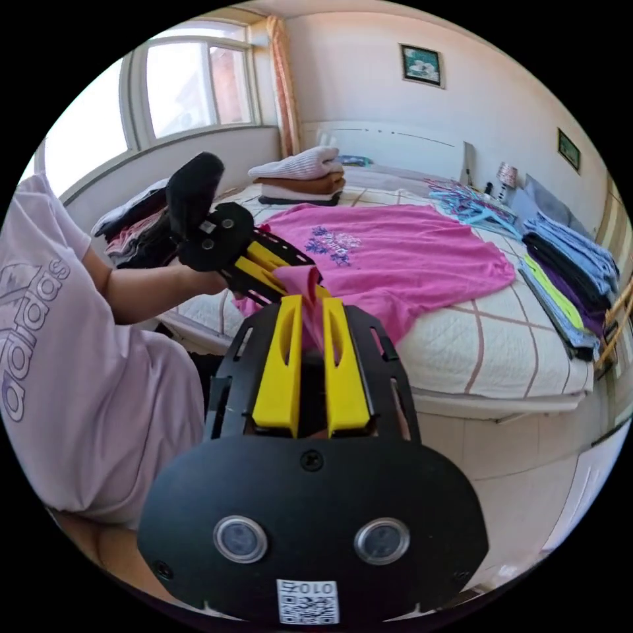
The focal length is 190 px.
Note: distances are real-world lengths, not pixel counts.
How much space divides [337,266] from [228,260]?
0.884ft

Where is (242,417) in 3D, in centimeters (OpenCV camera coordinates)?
(-2.6, 3.4, 6.0)

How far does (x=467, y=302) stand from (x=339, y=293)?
277 mm

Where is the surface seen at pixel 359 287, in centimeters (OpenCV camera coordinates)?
(8.5, -6.9, 33.6)

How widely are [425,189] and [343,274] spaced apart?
1.123 meters

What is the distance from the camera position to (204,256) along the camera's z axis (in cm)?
14.0

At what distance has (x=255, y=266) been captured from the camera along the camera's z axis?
0.501 feet

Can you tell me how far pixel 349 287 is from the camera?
33.6cm

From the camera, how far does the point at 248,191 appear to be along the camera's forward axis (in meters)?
0.917

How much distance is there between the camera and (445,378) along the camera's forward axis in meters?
0.281

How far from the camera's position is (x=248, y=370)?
2.97 inches

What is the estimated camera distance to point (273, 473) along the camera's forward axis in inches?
1.64

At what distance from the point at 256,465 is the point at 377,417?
44 millimetres

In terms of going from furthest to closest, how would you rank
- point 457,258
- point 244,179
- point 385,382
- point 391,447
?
point 244,179, point 457,258, point 385,382, point 391,447

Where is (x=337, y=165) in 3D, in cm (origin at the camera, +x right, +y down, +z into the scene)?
(10.1, -67.3, 61.6)

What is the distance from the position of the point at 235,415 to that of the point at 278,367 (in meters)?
0.027

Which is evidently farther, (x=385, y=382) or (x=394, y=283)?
(x=394, y=283)

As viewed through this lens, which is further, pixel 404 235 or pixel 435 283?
pixel 404 235

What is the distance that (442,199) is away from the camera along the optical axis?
0.677 metres

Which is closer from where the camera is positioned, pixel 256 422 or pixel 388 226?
pixel 256 422

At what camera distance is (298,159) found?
1.688 ft

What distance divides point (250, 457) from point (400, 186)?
133.6 centimetres

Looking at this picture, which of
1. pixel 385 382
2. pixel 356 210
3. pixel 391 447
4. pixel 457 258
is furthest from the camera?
pixel 356 210
